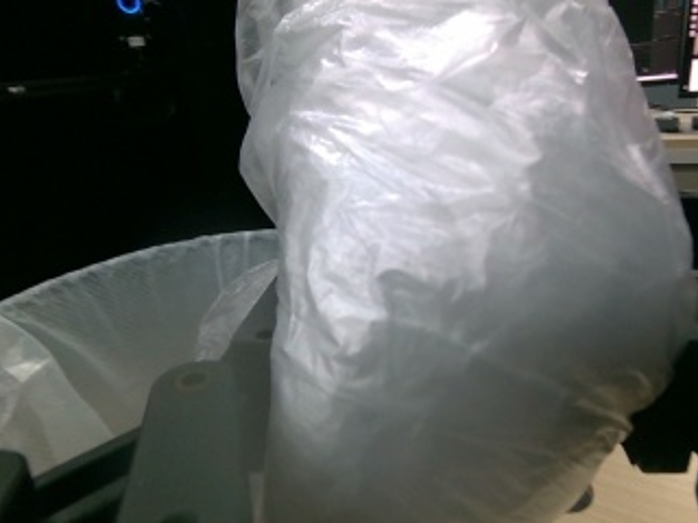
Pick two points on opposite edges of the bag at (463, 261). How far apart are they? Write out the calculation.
Actual span ≈ 6.1 cm
Edge pixels: (282, 261), (690, 261)
Span in pixels = 690 - 282 = 408 px
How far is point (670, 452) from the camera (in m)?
0.08
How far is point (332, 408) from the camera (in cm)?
6.1
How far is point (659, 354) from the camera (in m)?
0.07
